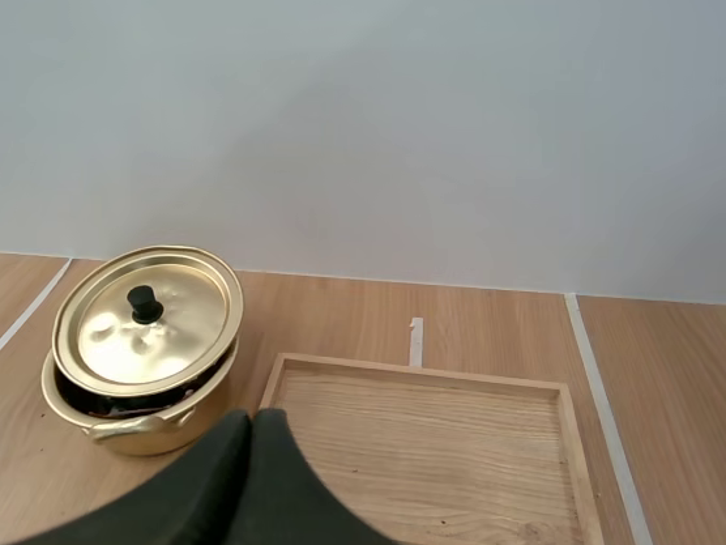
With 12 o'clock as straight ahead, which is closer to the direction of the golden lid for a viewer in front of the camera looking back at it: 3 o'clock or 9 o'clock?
3 o'clock
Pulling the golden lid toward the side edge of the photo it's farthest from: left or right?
right
